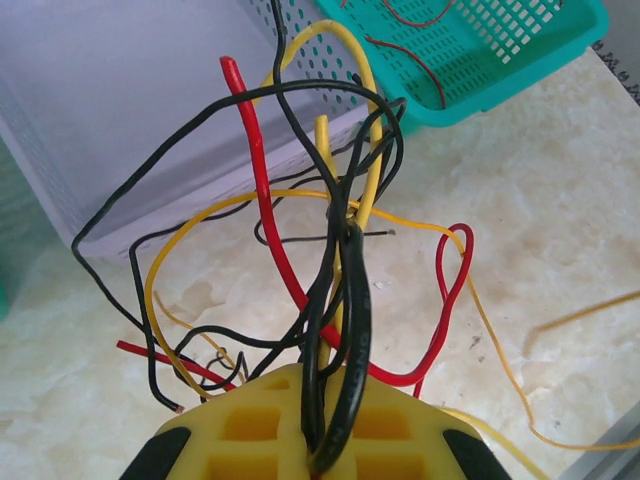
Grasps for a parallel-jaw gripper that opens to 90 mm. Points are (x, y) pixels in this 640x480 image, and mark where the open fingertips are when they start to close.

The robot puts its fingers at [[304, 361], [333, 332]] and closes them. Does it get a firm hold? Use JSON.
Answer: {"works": false, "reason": "misses"}

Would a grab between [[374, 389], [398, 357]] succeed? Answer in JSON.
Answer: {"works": true}

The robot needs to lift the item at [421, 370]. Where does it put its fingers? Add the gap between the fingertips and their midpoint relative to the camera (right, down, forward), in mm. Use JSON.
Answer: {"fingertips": [[427, 308], [458, 328]], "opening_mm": 33, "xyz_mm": [116, 67, 351]}

